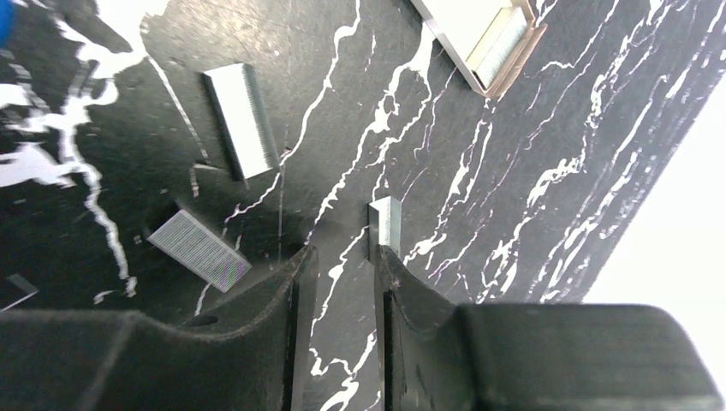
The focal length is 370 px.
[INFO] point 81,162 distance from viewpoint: 96 mm
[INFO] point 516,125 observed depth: 204 mm
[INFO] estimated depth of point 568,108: 230 mm
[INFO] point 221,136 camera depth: 114 mm
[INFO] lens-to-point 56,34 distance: 83 mm
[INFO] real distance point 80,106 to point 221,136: 35 mm
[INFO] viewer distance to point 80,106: 91 mm
